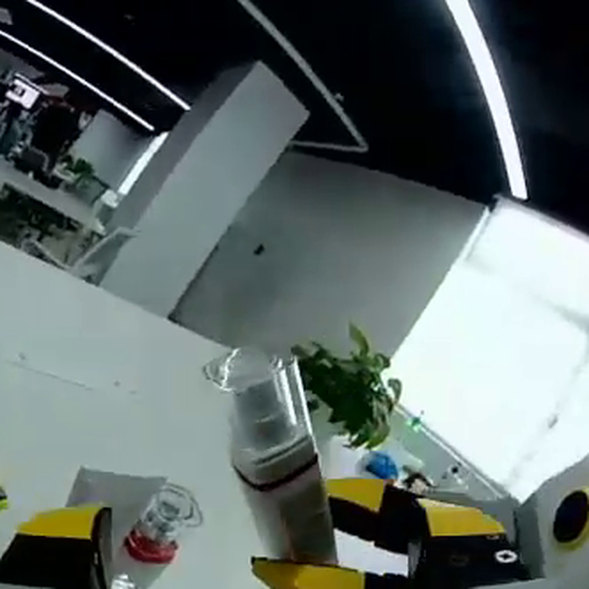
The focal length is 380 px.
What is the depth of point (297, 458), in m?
0.122
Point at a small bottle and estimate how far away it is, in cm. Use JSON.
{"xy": [274, 444], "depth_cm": 11.8}
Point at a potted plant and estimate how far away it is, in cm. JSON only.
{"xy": [348, 385], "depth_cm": 103.9}
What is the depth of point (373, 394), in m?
1.040
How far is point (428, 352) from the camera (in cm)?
246.5
